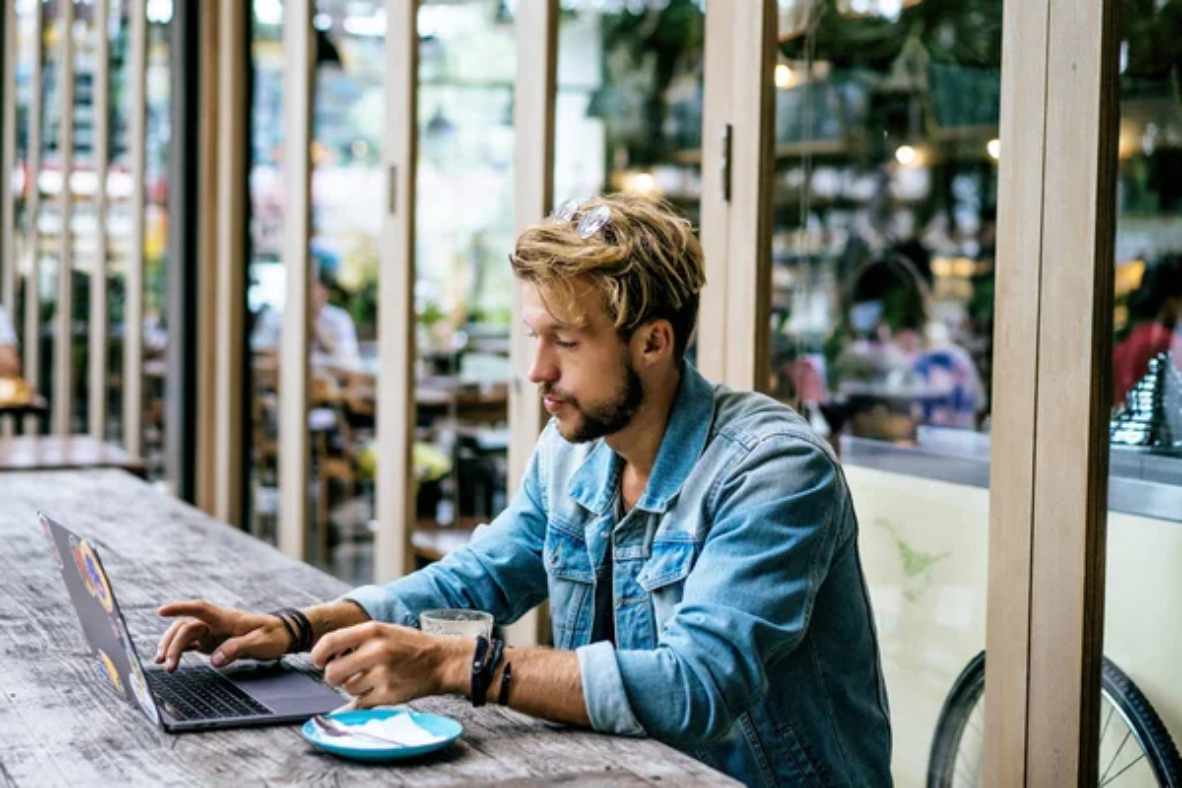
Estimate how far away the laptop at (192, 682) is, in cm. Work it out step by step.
Opposite edges: (39, 520), (348, 700)
Actual span ≈ 40.1 cm
Span in pixels = √((348 − 39)² + (700 − 520)²) = 358 px
Focal length ≈ 1580 px
Distance = focal length × actual span / span in pixels = 1580 × 40.1 / 358 = 177.0 cm
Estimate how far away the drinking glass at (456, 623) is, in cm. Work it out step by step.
Opposite edges: (419, 621), (494, 625)
Actual span ≈ 8.3 cm
Span in pixels = √((494 − 419)² + (625 − 621)²) = 75 px
Distance = focal length × actual span / span in pixels = 1580 × 8.3 / 75 = 174.9 cm
